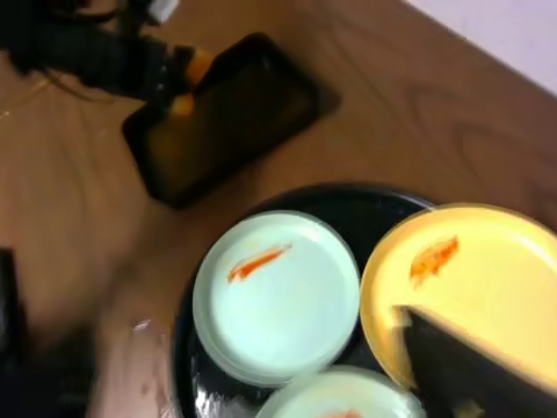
[request] left/right distance from the fingertips to the mint plate @ (277, 295)
[reply] The left/right gap between the gripper fingers and the mint plate @ (277, 295) measures 1.6 in right.
[request] Give the along-axis distance from the fingertip plane to the yellow plate @ (500, 279).
[reply] Counting only the direction the gripper points, the yellow plate @ (500, 279) is ahead of the jaw tips by 8.0 in.
[request] Operator question: is the yellow plate @ (500, 279) on the right of the gripper?
[reply] Yes
[request] Measured only along the gripper's pointing direction, how far away from the fingertips is the mint plate @ (277, 295)?
[reply] Looking down the gripper's axis, the fingertips are behind the mint plate @ (277, 295) by 10.7 in.
